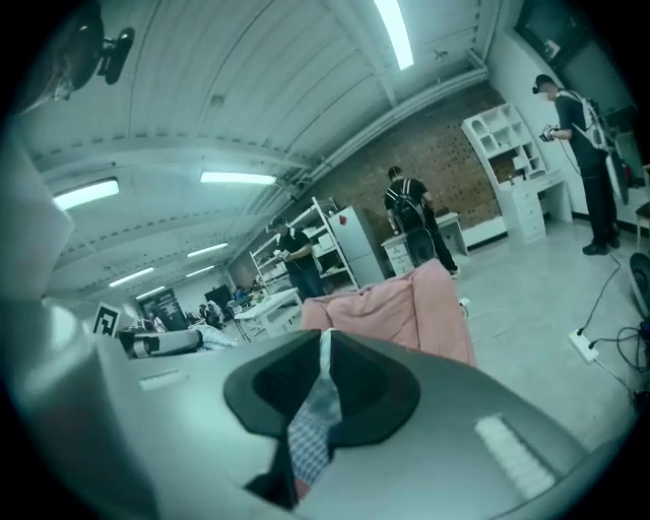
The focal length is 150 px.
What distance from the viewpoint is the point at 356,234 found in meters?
2.483

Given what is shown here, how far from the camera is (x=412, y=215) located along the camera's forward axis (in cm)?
165.3

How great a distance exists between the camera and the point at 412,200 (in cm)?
159.6

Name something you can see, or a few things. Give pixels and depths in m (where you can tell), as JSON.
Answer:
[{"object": "check", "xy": [308, 436]}, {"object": "chair", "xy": [395, 305], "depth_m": 0.507}]

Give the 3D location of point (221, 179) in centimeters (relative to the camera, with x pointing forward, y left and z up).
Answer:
(167.3, 143.0, 102.5)

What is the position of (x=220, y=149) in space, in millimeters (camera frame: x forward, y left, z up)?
(1406, 1313, 1290)

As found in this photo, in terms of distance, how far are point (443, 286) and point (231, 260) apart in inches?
249.90

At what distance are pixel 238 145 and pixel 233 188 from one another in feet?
3.716

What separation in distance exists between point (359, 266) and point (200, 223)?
11.021 ft

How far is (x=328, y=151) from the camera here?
2838 millimetres

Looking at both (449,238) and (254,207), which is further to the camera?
(254,207)

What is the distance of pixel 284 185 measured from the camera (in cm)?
297.3

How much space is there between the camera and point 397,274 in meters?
2.376

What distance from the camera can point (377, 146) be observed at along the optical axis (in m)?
2.351

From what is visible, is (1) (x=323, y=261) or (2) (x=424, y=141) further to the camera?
(1) (x=323, y=261)

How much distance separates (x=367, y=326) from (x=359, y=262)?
2114 millimetres

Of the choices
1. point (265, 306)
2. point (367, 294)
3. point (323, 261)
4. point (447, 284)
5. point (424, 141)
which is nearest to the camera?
point (447, 284)

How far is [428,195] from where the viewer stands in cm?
157.2
